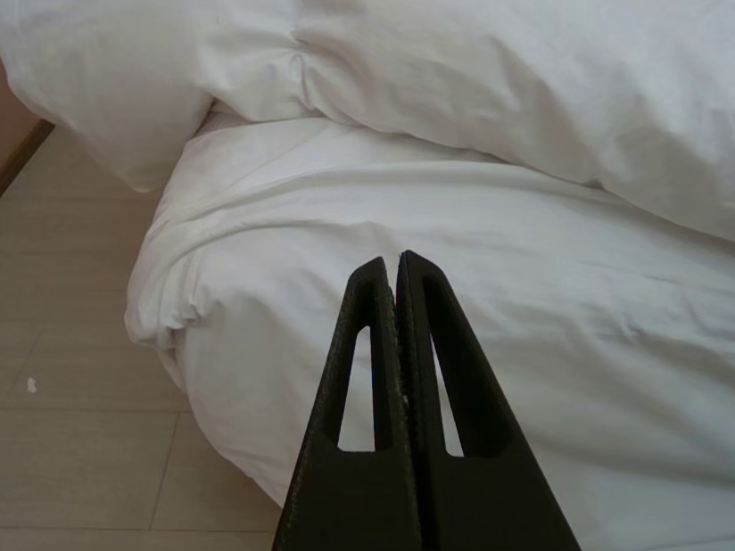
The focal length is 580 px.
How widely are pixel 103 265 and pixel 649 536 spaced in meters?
1.06

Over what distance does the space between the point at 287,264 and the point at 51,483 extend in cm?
71.7

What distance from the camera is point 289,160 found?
415mm

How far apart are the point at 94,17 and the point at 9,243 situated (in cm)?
90.3

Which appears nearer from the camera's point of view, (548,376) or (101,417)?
(548,376)

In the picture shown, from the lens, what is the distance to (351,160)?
41.1 centimetres

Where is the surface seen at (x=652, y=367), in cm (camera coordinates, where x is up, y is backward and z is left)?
(-6.0, -38.5, -18.5)

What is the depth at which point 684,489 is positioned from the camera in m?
0.44

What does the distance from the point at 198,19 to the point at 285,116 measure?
0.311 ft

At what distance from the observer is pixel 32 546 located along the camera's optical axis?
786 mm

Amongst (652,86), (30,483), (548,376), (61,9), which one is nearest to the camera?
(652,86)

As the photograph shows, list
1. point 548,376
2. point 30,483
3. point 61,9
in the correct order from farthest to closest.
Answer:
point 30,483
point 61,9
point 548,376

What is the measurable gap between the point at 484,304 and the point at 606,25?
0.567 ft

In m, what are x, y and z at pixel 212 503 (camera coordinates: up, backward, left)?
(-0.335, -0.833, 0.229)

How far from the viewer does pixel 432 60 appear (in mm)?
369

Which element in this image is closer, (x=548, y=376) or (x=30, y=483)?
(x=548, y=376)

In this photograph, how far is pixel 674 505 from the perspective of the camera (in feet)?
1.47

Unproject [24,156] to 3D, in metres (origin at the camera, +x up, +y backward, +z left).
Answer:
(0.301, -1.434, 0.866)

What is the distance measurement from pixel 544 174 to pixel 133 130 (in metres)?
0.35

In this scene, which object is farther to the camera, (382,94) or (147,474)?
(147,474)

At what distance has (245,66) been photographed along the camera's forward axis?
1.452 ft

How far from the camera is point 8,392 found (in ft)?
3.14

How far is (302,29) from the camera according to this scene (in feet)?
1.44
